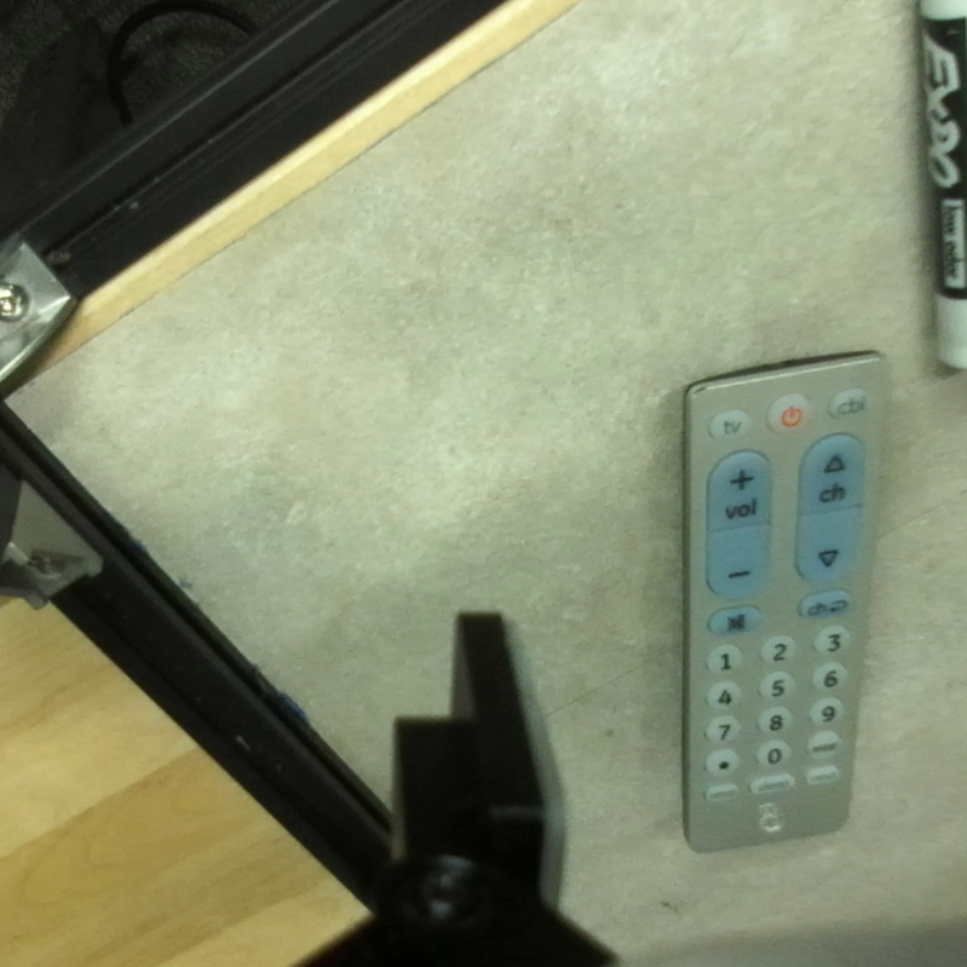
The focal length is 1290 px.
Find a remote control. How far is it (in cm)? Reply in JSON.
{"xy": [782, 419], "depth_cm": 30.8}
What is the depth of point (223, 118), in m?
0.28
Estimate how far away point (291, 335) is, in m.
0.30
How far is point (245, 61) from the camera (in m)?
0.27
